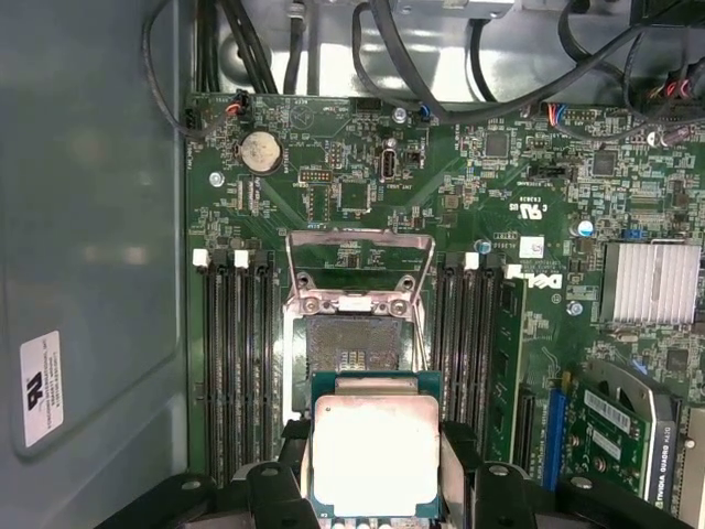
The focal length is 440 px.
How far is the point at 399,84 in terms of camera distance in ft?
0.780

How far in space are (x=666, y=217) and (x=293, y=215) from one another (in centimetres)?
20.4

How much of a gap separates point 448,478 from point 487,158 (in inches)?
6.49

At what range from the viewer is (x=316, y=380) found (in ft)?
0.479

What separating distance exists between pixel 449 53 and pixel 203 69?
136 millimetres

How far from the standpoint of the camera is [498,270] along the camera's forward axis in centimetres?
22.9

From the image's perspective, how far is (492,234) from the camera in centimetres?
23.6

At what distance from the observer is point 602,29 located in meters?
0.238

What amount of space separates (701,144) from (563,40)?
96 millimetres

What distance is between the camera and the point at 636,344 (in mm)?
243

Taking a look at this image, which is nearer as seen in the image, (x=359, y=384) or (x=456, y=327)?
(x=359, y=384)

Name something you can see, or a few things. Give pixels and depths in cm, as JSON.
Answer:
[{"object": "cpu", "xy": [375, 452], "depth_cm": 14.3}, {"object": "socket", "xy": [354, 342], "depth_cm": 23.8}]

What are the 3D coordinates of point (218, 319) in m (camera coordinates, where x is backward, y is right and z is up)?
(-0.237, -0.073, -0.027)

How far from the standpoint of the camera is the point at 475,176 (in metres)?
0.232

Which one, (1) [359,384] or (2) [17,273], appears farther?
(1) [359,384]

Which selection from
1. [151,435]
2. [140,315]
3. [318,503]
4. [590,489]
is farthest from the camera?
[151,435]

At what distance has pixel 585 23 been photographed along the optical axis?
238 millimetres

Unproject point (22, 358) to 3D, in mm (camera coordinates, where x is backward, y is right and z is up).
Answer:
(-119, -91, -24)
